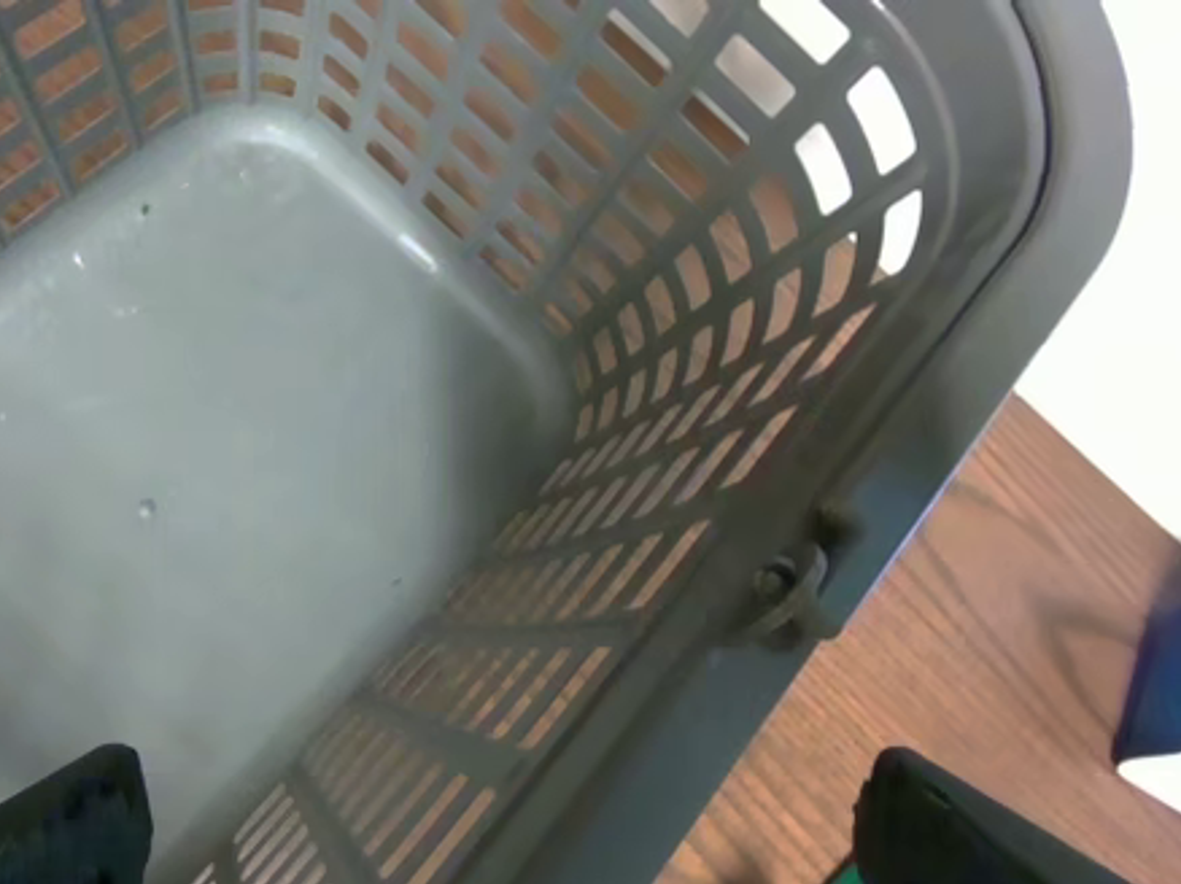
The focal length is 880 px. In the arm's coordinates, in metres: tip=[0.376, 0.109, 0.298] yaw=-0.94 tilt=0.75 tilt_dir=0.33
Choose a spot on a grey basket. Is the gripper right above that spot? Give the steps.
Grey basket: pixel (168, 462)
Spot straight below the gripper: (315, 735)
Gap right in the image ≈ -0.066 m
Gap up in the image ≈ 0.110 m
Image right, in the arm's axes = (cos(yaw), sin(yaw)) = (cos(-0.94), sin(-0.94)) = (0.590, -0.808)
Image up, in the arm's axes = (-sin(yaw), cos(yaw)) = (0.808, 0.590)
Move = gap right * image right + gap up * image up = -0.066 * (0.590, -0.808) + 0.110 * (0.808, 0.590) = (0.050, 0.118) m
New position = tip + move = (0.376, 0.109) + (0.050, 0.118) = (0.426, 0.227) m
Length of the move = sqrt(0.050^2 + 0.118^2) = 0.128 m
Lined up (within 0.02 m)? 0.128 >= 0.02, so no
